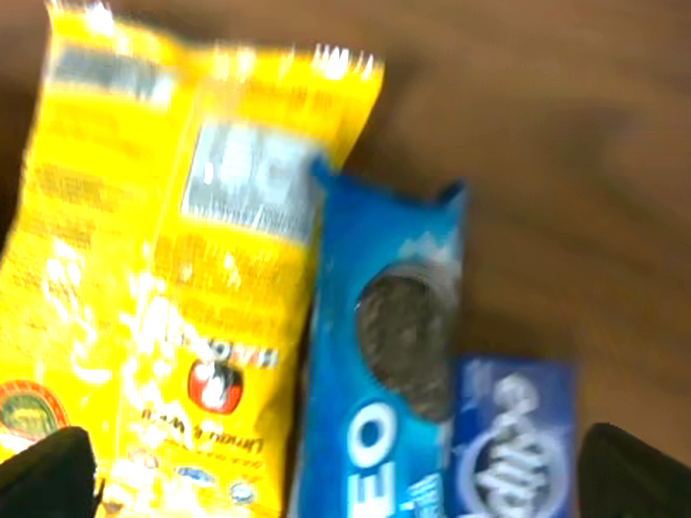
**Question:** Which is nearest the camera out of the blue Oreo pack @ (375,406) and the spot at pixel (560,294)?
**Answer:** blue Oreo pack @ (375,406)

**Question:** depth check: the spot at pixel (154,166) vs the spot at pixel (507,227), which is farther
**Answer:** spot at pixel (507,227)

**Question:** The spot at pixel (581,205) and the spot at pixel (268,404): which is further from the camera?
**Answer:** spot at pixel (581,205)

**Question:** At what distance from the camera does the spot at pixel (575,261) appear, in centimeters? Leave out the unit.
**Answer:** 20.3

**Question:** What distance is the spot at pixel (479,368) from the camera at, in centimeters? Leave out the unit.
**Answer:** 17.7

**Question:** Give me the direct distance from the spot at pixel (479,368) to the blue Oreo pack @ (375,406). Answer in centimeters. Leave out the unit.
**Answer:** 4.0

